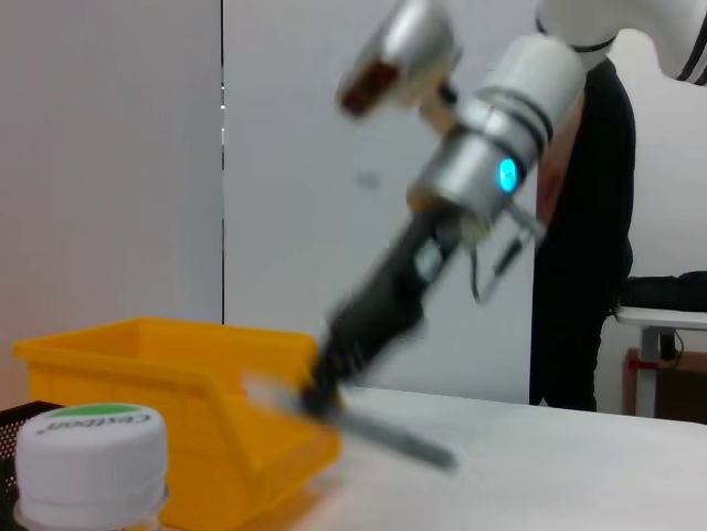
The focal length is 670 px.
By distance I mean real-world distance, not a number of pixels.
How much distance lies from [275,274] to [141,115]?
27.3cm

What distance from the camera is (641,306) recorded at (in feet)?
7.904

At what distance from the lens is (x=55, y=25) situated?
1.995ft

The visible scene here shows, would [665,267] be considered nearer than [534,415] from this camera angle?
No

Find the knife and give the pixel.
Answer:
(398, 437)

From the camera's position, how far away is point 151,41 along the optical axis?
2.426 feet

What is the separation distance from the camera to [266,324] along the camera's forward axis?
2.988 feet

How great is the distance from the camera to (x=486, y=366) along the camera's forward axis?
2.754 ft

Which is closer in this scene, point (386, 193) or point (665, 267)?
point (386, 193)

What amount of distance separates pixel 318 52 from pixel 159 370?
529 mm

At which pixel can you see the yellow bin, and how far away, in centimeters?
(167, 377), 45.8 centimeters

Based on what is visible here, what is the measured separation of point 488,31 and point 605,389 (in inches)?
93.83

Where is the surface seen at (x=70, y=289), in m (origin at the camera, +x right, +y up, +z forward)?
(-0.260, -0.019, 0.640)

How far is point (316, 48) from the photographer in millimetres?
854

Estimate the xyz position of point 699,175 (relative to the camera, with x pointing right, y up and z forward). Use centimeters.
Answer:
(138.1, 36.5, 265.7)

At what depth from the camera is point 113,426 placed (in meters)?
0.153

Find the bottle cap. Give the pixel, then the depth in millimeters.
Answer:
(83,444), 143 millimeters

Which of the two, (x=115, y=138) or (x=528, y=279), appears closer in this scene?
(x=115, y=138)

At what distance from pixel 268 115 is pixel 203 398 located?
0.517 meters

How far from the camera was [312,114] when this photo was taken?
2.834 ft
